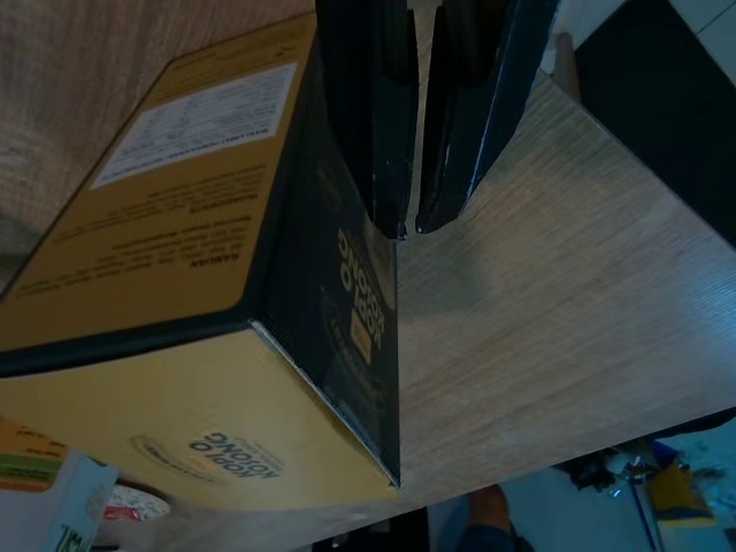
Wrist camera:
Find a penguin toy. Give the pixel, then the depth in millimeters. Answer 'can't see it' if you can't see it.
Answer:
can't see it
